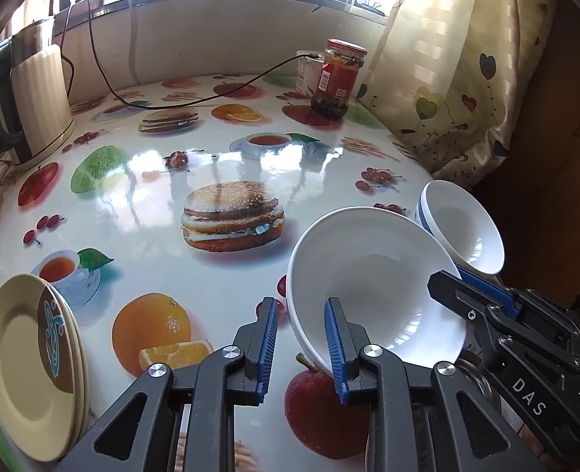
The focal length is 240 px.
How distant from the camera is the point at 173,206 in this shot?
0.211 meters

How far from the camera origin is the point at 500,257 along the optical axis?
17.3 cm

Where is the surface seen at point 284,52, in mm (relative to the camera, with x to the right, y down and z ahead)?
(-18, -420, 445)

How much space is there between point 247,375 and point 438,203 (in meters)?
0.229

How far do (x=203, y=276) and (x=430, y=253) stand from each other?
164mm

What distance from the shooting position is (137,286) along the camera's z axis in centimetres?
16.0

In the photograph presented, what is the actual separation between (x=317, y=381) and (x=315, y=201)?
0.554 feet

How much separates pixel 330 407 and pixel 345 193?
0.692 feet

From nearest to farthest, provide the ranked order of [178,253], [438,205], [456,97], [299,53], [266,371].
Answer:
[266,371] < [178,253] < [438,205] < [299,53] < [456,97]

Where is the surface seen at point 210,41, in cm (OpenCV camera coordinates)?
(-17.4, -41.6, 37.5)

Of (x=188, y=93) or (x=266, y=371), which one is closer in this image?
(x=266, y=371)

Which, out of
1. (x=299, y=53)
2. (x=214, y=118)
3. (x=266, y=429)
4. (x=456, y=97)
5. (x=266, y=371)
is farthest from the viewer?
(x=456, y=97)

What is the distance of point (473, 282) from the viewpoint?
0.398 feet

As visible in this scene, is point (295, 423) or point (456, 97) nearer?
point (295, 423)

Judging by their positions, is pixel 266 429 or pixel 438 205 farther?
pixel 438 205

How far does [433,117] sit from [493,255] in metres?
0.376

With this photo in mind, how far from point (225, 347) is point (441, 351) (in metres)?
0.116

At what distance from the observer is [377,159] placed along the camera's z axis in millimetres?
322

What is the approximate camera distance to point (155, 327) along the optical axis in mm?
146

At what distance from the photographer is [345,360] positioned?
0.071 metres

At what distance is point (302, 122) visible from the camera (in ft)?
1.143

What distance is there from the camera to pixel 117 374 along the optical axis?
0.118 metres

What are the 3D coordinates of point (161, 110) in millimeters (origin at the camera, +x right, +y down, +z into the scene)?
(-210, -205, 320)
